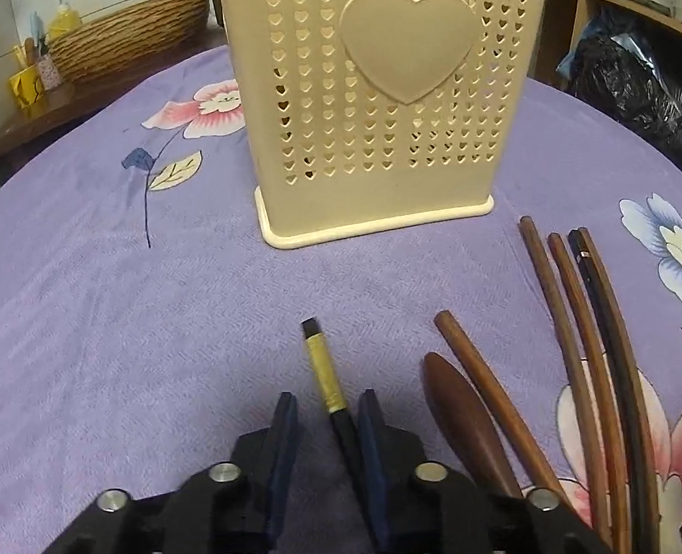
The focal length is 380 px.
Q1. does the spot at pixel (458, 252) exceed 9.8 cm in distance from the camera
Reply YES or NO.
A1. YES.

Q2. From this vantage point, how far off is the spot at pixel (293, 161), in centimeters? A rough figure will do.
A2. Approximately 15 cm.

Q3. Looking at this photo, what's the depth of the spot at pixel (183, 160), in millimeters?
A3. Approximately 250 mm.

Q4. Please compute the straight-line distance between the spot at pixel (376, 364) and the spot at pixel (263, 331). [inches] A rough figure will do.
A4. Approximately 2 in.

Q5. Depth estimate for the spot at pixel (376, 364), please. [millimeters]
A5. Approximately 138 mm.

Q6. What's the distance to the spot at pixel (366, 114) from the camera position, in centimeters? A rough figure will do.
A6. Approximately 14 cm.

